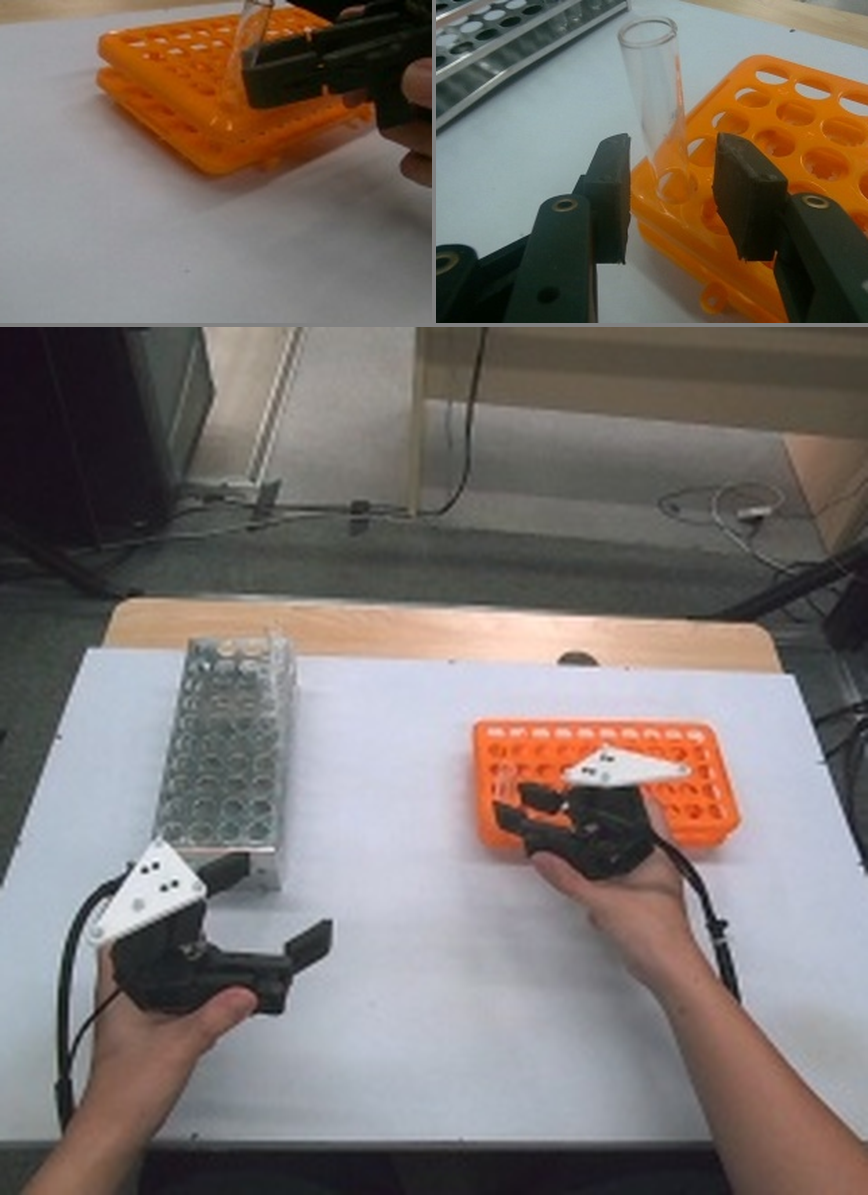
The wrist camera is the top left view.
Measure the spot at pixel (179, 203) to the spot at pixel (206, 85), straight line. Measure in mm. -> That's roughly 78 millimetres.
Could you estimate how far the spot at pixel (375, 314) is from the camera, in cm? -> Approximately 27.8 centimetres.
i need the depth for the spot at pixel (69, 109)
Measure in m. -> The camera is 0.359 metres from the spot at pixel (69, 109).
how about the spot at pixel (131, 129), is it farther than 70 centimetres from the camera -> Nope.
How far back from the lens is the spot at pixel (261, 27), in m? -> The spot at pixel (261, 27) sits about 0.283 metres away.
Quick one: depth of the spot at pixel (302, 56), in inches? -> Somewhere near 11.4 inches.
